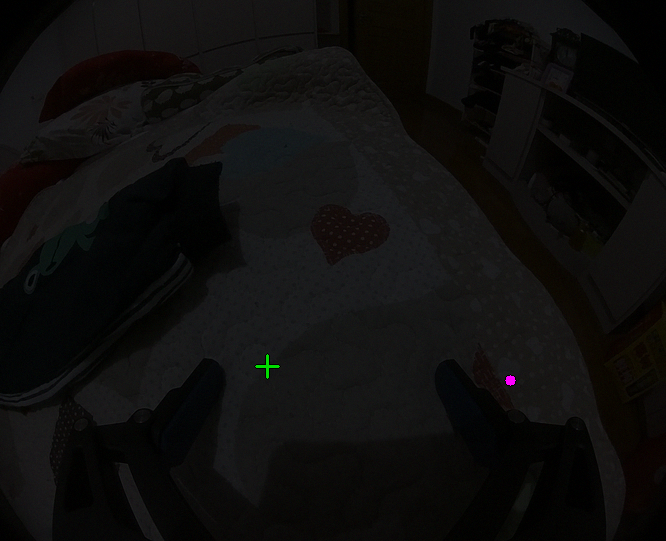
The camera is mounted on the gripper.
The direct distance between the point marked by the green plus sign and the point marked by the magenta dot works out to 11.3 cm.
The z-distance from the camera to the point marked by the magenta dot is 9.3 cm.
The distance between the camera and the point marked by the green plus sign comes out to 10.1 cm.
